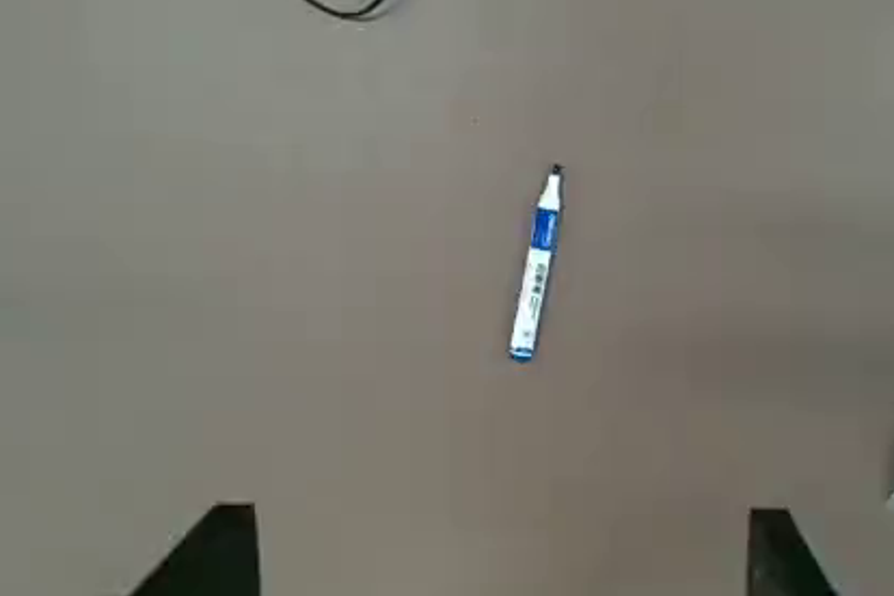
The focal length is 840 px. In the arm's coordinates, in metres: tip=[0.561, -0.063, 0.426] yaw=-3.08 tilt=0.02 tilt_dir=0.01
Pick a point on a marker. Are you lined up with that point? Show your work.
Marker: at (551, 204)
Going straight down, the gripper lands at: (562, 245)
Error right in the picture ≈ -0.006 m
Error up in the picture ≈ 0.029 m
Picture right, in the arm's axes = (cos(yaw), sin(yaw)) = (cos(-3.08), sin(-3.08)) = (-0.998, -0.062)
Picture up, in the arm's axes = (-sin(yaw), cos(yaw)) = (0.062, -0.998)
Move = error right × picture right + error up × picture up = -0.006 × (-0.998, -0.062) + 0.029 × (0.062, -0.998) = (0.008, -0.029) m
New position = tip + move = (0.561, -0.063) + (0.008, -0.029) = (0.569, -0.092) m
Length of the move = √(0.008² + (-0.029)²) = 0.030 m
Lined up (within 0.02 m)? 0.030 ≥ 0.02, so no
